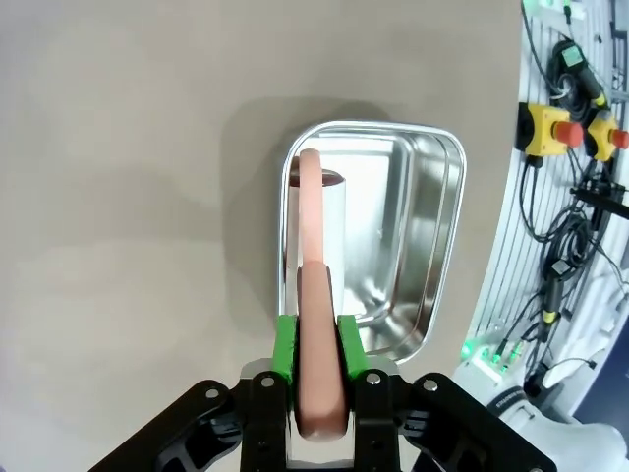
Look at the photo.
### How far away does pixel (56, 94) sit from the point where this was shot?
170 mm

### Let me know the depth of pixel (87, 297).
226 mm

### Pixel (224, 146) — depth?
223 mm

### Pixel (117, 66) — depth?
179 mm

### what is distance between pixel (47, 172) and pixel (356, 311)
269 mm

### How much distance lies between pixel (87, 297) and pixel (198, 247), point to point?
95 mm

